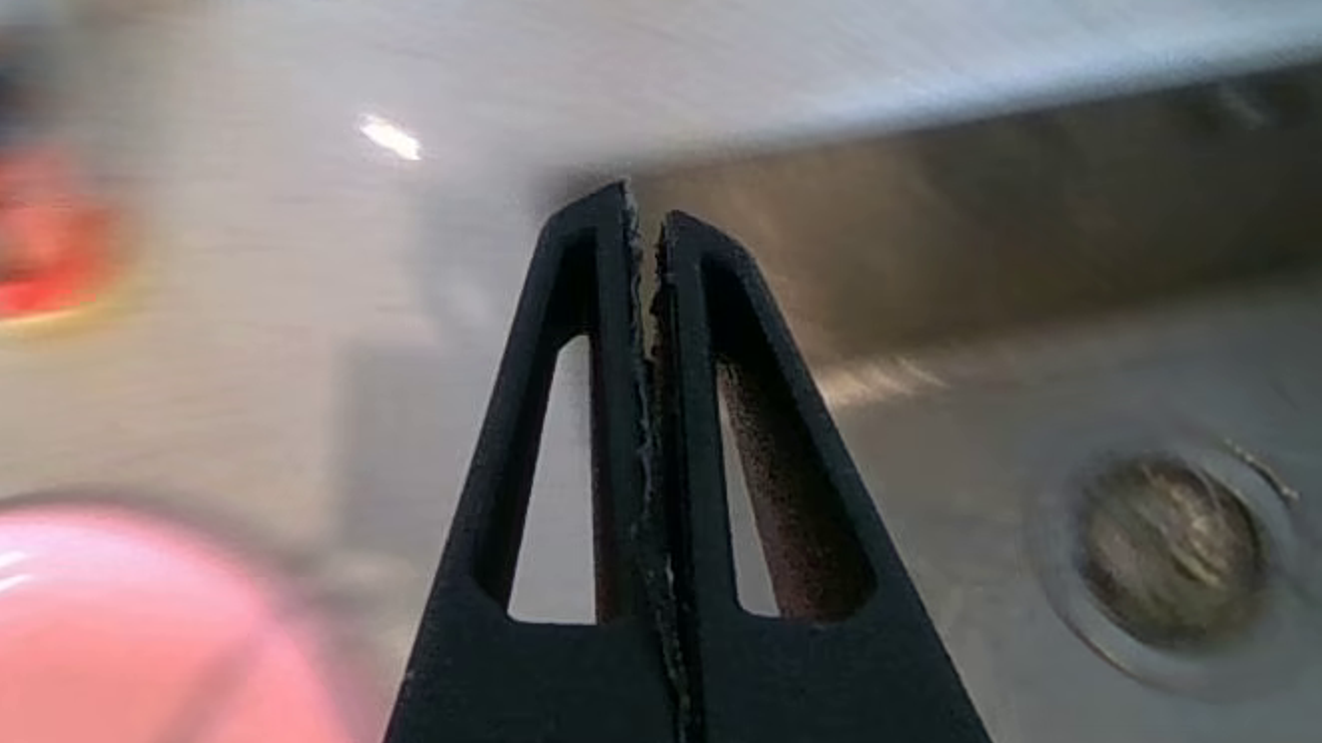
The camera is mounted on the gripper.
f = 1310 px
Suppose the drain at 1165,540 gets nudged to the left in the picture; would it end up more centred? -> yes
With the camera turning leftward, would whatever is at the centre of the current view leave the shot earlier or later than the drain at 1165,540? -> later
